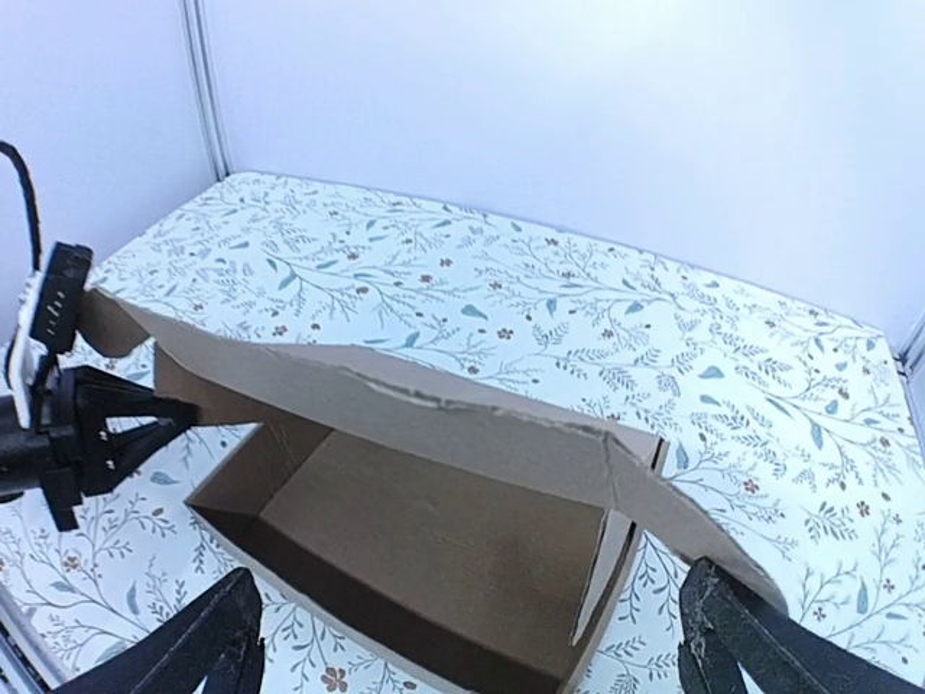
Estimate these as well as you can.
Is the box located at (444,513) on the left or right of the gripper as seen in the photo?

Left.

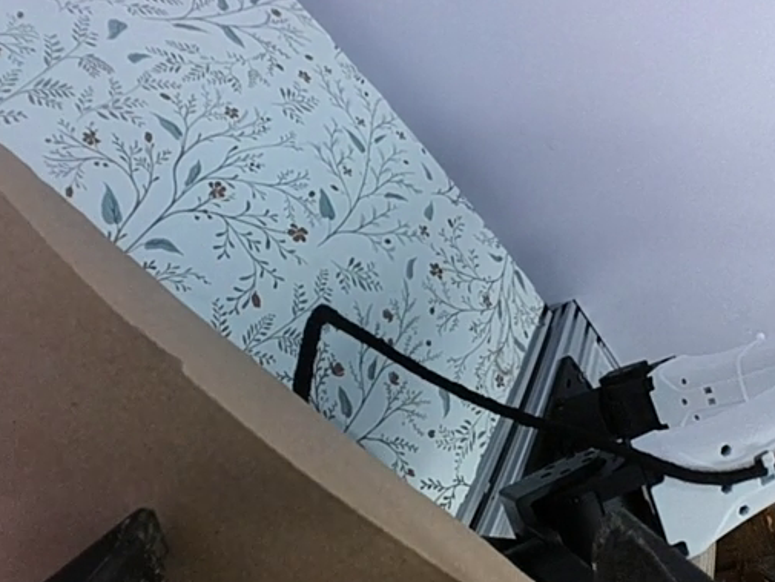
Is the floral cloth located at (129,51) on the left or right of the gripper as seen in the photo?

Left.

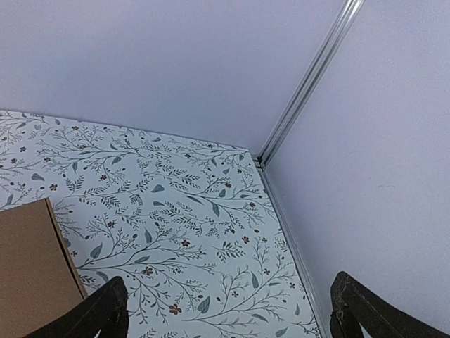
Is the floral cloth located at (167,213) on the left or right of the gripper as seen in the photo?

Left.

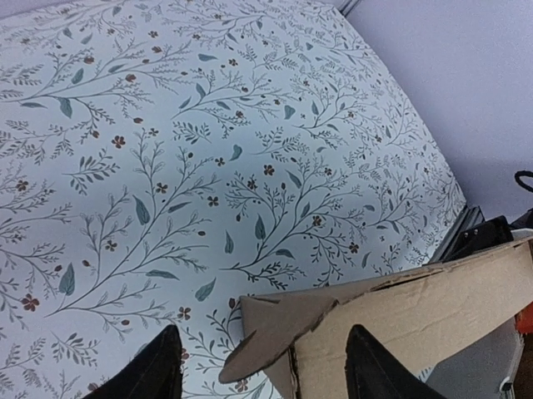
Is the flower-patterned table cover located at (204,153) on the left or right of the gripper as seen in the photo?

Left.

